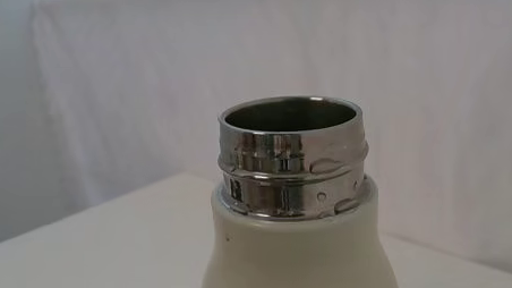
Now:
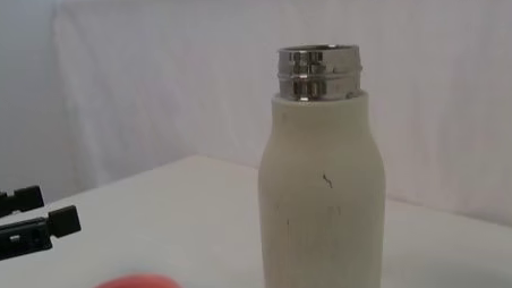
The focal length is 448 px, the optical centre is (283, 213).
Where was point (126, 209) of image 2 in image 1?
[97, 245]
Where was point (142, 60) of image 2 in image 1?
[124, 68]
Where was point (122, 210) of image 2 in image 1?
[92, 247]
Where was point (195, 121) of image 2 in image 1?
[182, 137]
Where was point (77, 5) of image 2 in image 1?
[55, 5]
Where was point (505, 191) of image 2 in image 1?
out of view
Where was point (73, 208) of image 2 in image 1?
out of view
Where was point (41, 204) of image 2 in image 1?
out of view
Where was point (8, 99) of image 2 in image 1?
out of view
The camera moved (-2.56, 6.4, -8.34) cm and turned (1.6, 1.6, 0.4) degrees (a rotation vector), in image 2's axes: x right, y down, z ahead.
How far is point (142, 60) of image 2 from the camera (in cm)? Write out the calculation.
Same point in image 1: (124, 68)
Lens distortion: small
Corrected for the turn = (124, 68) rotated by (-1.6, -1.6, -0.4) degrees = (110, 81)
Shift in x = 110 - 142 = -32 px
Pixels from centre = 110 - 283 = -173 px
Depth = (focal length * move right - pixels from centre * move ahead) / shift = (448 * (-2.56) - (-173) * (-8.34)) / (-32) = (-1146.88 - 1442.82) / (-32) = -2589.7 / (-32) = 80.9 cm
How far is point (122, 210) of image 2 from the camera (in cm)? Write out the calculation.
Same point in image 1: (92, 247)
Lens distortion: small
Corrected for the turn = (92, 247) rotated by (-1.6, -1.6, -0.4) degrees = (77, 262)
Shift in y = 262 - 210 = 52 px
Pixels from centre = 262 - 213 = 49 px
Depth = (focal length * move down - pixels from centre * move ahead) / shift = (448 * 6.4 - 49 * (-8.34)) / 52 = (2867.2 - (-408.66)) / 52 = 3275.86 / 52 = 63.0 cm
